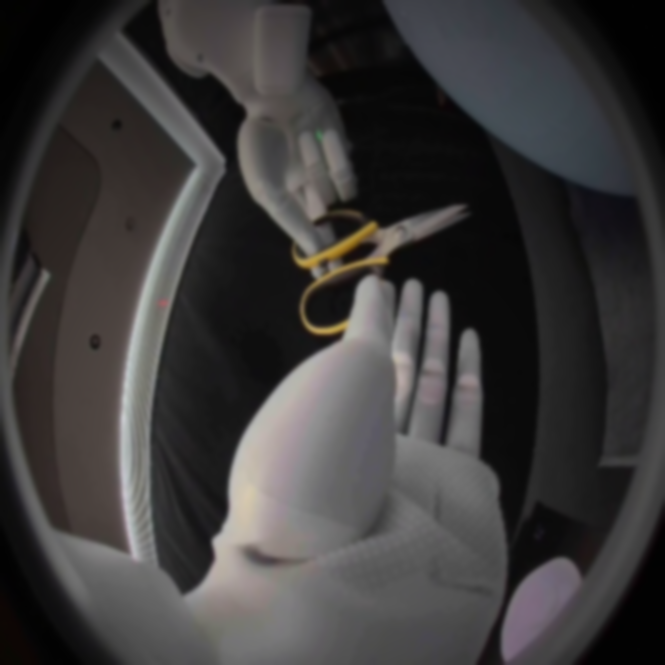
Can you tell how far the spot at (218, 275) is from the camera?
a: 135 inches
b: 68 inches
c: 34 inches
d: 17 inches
c
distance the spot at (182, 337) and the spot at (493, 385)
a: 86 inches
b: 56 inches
b
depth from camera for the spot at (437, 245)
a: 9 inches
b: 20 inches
b
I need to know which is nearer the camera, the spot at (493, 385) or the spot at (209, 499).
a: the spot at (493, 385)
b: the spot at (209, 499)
a
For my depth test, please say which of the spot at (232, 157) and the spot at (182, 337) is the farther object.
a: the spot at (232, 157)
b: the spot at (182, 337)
a
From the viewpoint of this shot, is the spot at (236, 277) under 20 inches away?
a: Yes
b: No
b
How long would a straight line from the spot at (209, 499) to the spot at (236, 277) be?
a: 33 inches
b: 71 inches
a
